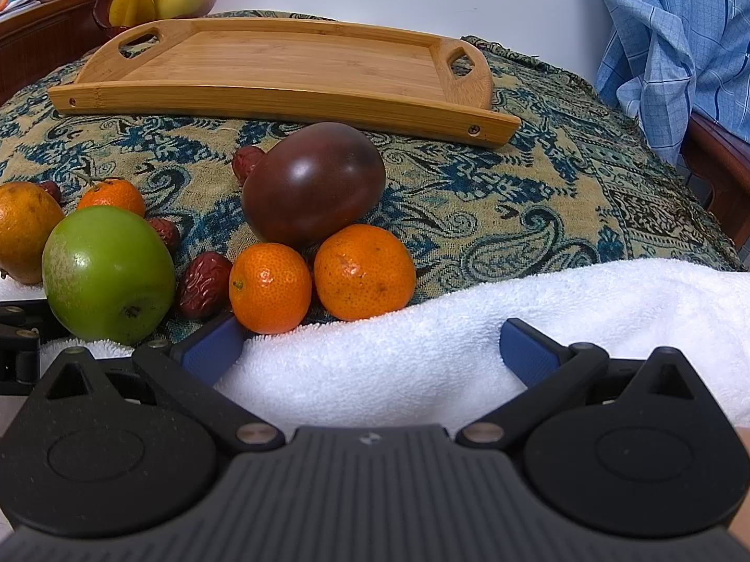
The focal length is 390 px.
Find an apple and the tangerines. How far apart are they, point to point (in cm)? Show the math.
Apple: at (108, 274), depth ≈ 11.4 cm
Tangerines: at (271, 281), depth ≈ 14.0 cm
Offset in the image plane ≈ 5.6 cm
Depth offset = 14.0 - 11.4 = 2.6 cm
Distance = √(offset in the image plane² + depth offset²) = √(5.6² + 2.6²) = 6.2 cm
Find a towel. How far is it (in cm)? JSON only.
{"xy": [533, 313], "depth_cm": 14.9}
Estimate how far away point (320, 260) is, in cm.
15.1
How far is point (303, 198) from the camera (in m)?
0.148
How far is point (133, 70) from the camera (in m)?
0.308
